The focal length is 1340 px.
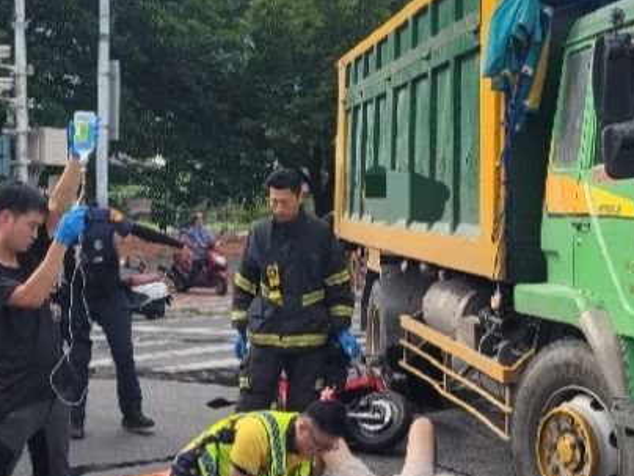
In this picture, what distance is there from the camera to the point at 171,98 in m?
29.4

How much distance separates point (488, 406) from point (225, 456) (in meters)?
2.24

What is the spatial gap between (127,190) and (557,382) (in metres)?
27.7

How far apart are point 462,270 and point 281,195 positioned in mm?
1147

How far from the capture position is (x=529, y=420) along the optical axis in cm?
604

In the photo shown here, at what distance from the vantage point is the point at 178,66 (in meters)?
28.8

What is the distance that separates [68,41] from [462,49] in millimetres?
21694

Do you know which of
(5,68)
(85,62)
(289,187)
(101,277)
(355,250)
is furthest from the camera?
(85,62)

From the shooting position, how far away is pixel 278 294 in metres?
7.23

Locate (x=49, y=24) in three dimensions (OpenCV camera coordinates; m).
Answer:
(-5.53, -4.42, 27.94)

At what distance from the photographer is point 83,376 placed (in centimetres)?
852

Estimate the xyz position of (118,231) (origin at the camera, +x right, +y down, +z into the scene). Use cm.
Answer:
(-121, -4, 823)

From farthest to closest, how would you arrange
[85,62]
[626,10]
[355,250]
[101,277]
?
[85,62] → [355,250] → [101,277] → [626,10]

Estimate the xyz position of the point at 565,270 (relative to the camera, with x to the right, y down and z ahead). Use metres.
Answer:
(1.13, 0.15, 6.05)

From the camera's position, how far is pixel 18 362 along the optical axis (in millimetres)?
4952

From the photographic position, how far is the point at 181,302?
877 inches

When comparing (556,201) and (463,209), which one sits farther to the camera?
(463,209)

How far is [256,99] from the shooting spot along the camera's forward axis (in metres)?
30.0

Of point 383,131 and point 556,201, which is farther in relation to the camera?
point 383,131

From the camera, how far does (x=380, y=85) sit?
10.2 meters

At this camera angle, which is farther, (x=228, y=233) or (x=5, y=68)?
(x=228, y=233)

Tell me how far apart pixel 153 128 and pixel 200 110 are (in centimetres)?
112

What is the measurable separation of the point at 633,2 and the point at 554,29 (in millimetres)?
784
